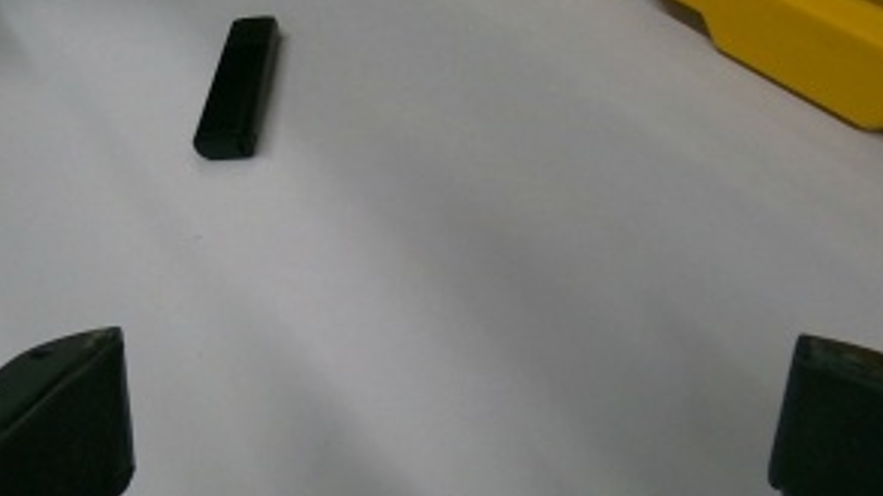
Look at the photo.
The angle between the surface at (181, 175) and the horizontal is 0°.
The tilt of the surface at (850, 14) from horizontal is 9°.
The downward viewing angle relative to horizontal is 53°.
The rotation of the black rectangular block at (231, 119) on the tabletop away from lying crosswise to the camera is 87°.
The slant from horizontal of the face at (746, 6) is 90°.
